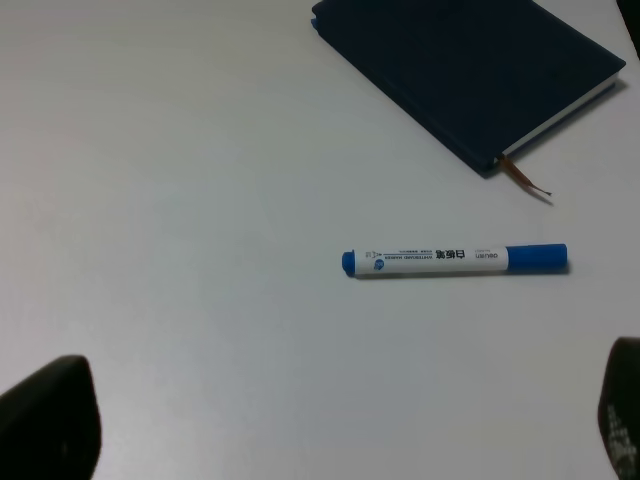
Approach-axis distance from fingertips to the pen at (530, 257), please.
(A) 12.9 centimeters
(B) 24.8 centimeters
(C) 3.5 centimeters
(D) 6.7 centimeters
(B) 24.8 centimeters
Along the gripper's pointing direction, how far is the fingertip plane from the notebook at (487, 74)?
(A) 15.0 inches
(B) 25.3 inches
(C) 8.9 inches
(A) 15.0 inches
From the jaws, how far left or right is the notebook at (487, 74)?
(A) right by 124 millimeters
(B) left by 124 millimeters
(A) right by 124 millimeters
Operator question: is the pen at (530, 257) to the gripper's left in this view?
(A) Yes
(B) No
(B) No
